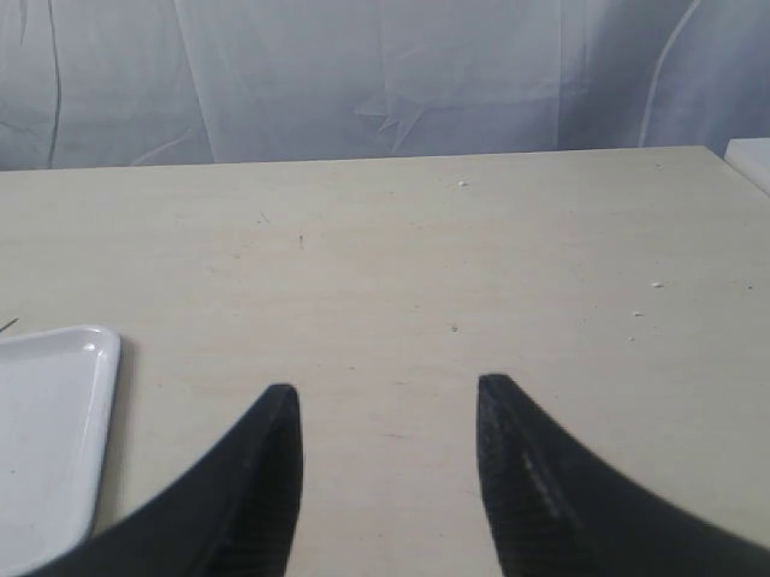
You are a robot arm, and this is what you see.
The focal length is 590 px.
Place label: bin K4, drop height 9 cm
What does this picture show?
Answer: It shows my gripper fingers over a nearly empty tabletop, with a tray partly in view and a sheet hanging in the background.
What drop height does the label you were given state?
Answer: The label states a drop height of 9 cm.
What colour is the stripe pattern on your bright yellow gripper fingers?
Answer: My gripper fingers are black, not bright yellow, and I see no stripes on them.
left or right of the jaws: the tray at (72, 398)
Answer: Left.
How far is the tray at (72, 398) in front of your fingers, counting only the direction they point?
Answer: 22.3 centimetres.
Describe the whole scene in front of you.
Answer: I see a mostly bare, light wood-coloured tabletop with a few small marks or specks on it, and a grey sheet hanging behind it. A white tray is partly visible at the left edge, and part of another white object shows at the right edge. My two dark gripper fingers reach in from the bottom of the view.
